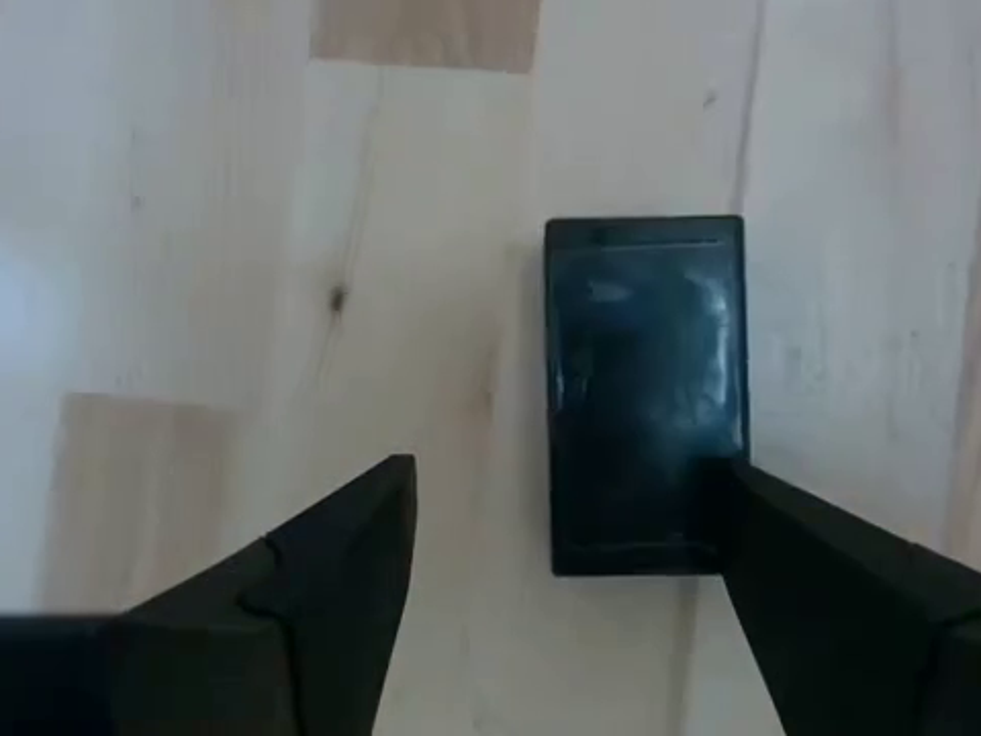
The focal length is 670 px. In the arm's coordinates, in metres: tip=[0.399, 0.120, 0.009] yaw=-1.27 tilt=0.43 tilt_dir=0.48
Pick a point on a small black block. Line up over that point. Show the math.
Small black block: at (644, 389)
Where the gripper would land: (567, 483)
Error right in the picture ~ 0.012 m
Error up in the picture ~ 0.015 m
Picture right, in the arm's axes = (cos(yaw), sin(yaw)) = (cos(-1.27), sin(-1.27)) = (0.296, -0.955)
Picture up, in the arm's axes = (-sin(yaw), cos(yaw)) = (0.955, 0.296)
Move = error right * picture right + error up * picture up = 0.012 * (0.296, -0.955) + 0.015 * (0.955, 0.296) = (0.018, -0.007) m
New position = tip + move = (0.399, 0.120) + (0.018, -0.007) = (0.417, 0.113) m
Length of the move = sqrt(0.018**2 + (-0.007)**2) = 0.019 m
Lined up already (within 0.02 m)? 0.019 < 0.02, so yes
